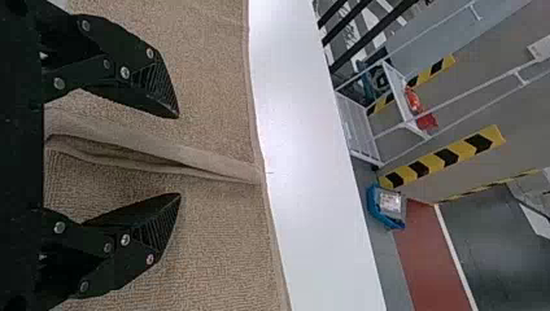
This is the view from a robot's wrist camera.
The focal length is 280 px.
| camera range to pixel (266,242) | 24 cm |
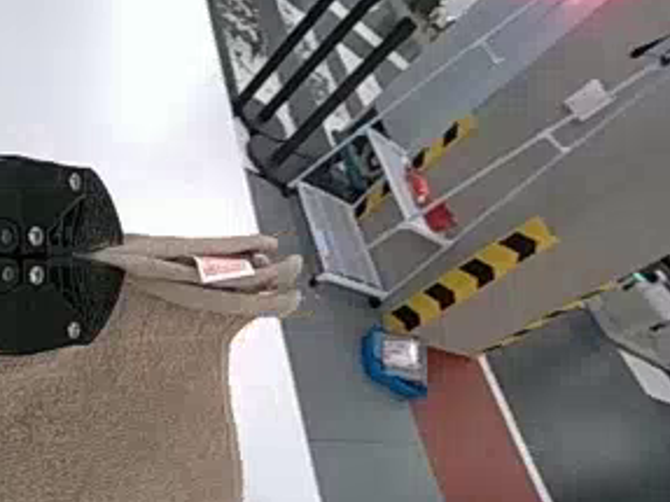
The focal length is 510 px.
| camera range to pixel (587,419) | 366 cm |
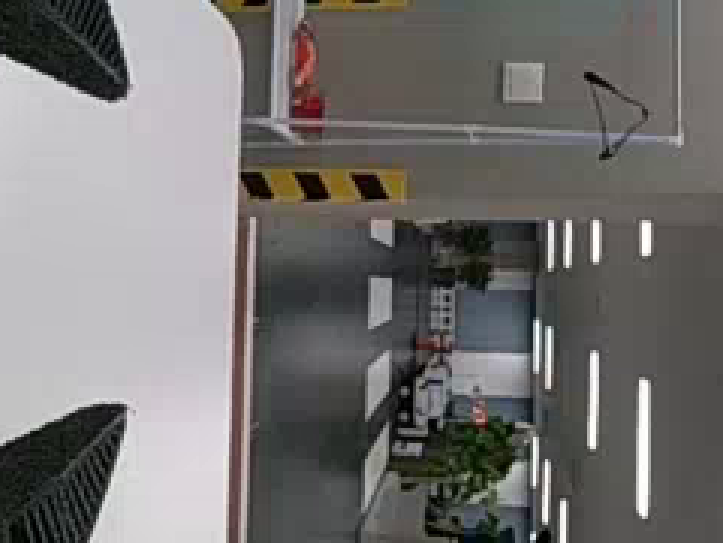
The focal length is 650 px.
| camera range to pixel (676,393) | 522 cm |
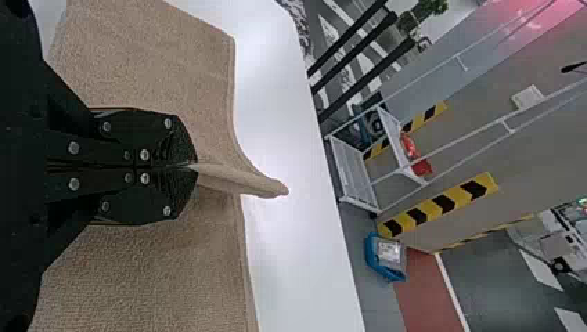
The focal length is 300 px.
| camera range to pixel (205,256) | 24 cm |
